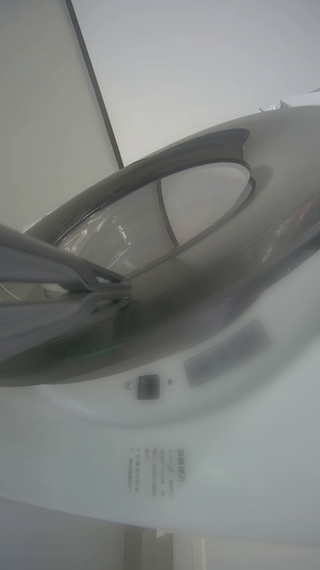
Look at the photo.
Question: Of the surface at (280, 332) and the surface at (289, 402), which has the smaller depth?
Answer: The surface at (289, 402).

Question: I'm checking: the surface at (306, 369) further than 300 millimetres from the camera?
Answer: No.

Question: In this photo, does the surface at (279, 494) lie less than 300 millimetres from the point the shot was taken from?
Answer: Yes.

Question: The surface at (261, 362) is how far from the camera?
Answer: About 177 millimetres.

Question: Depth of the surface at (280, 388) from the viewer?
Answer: About 159 millimetres.

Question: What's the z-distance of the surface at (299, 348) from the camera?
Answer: About 173 millimetres.

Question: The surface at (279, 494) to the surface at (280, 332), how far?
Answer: About 108 millimetres.

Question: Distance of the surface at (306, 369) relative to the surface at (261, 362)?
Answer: About 31 millimetres.

